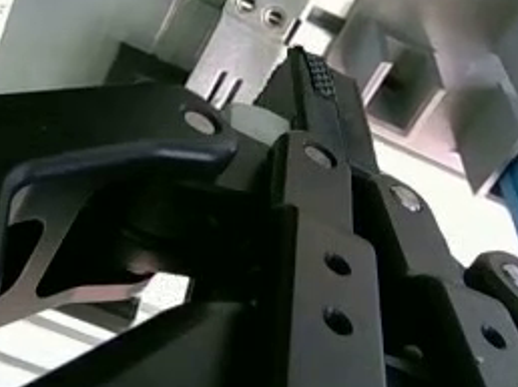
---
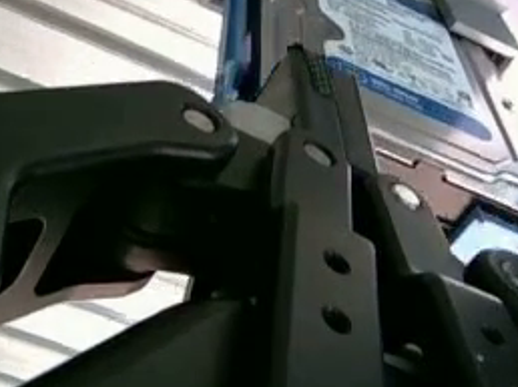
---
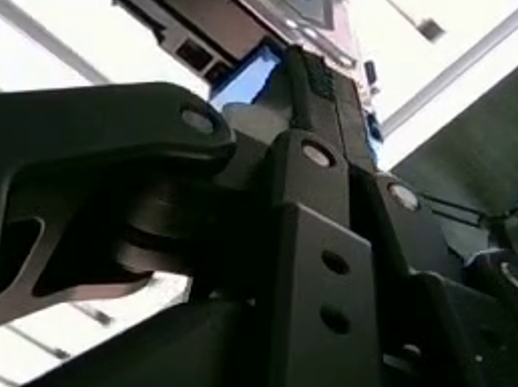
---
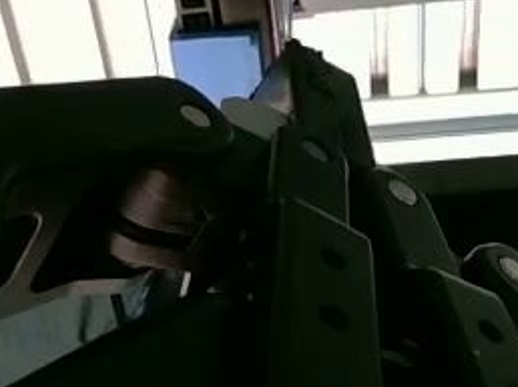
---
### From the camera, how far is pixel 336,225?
Approximately 9.9 cm

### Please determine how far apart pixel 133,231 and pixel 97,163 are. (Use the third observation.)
Approximately 1.7 cm

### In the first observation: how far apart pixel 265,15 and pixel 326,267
Approximately 9.4 cm

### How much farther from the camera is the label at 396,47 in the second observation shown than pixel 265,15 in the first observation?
9.4 cm

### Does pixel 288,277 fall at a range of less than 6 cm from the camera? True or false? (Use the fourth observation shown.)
False

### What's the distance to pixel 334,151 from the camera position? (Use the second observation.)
Approximately 12.2 cm

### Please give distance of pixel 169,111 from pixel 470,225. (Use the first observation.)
Approximately 32.9 cm

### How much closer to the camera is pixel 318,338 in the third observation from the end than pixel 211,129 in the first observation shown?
3.4 cm

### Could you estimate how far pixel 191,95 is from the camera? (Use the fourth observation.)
Approximately 11.5 cm

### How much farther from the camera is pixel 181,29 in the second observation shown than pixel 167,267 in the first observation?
24.5 cm

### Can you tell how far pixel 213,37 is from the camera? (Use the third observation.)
Approximately 18.3 cm

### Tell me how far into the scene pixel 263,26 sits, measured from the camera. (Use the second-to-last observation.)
Approximately 18.2 cm

